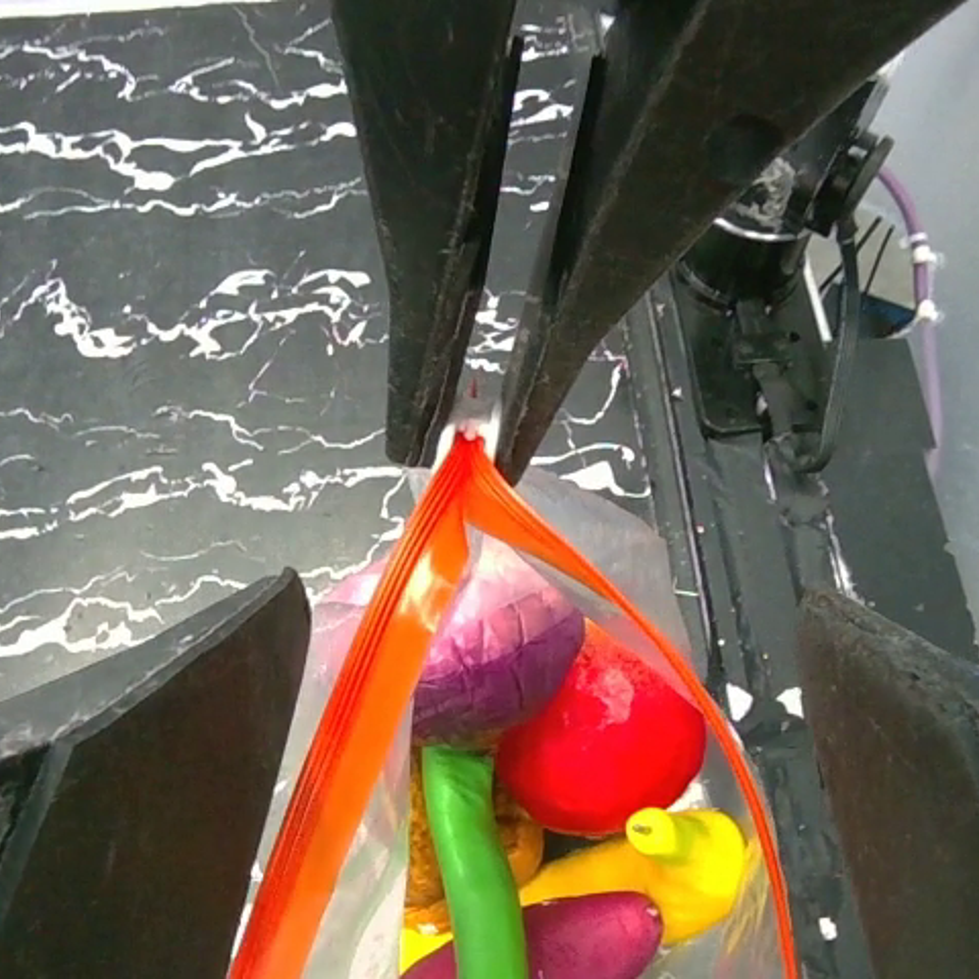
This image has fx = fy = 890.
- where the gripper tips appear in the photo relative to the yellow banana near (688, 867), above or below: above
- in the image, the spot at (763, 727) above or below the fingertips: below
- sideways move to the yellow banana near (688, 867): right by 40 mm
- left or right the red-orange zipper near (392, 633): left
